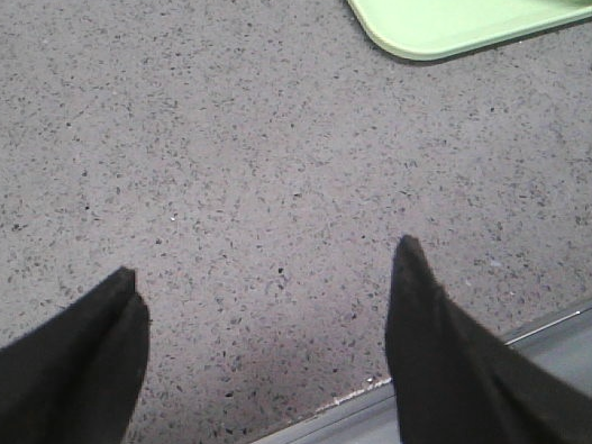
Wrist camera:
closest to cam between the spot at <36, 355> and the spot at <435, 286>?
the spot at <36, 355>
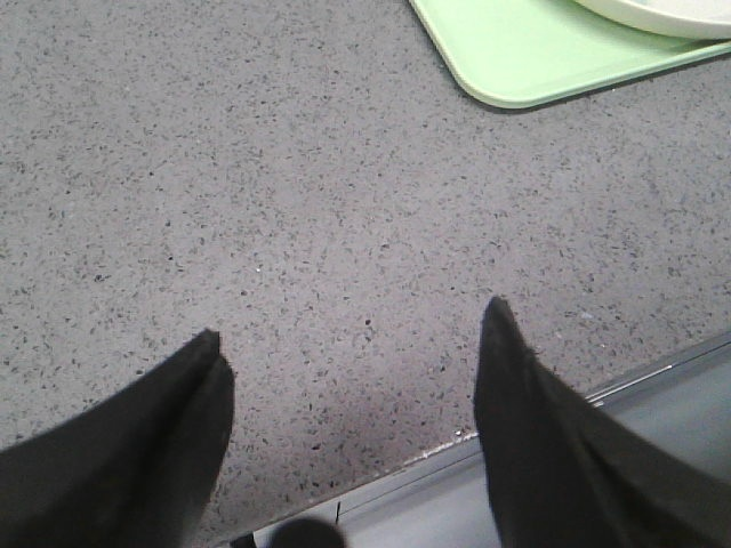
closest to cam between the spot at <119, 275> and the spot at <704, 190>?
the spot at <119, 275>
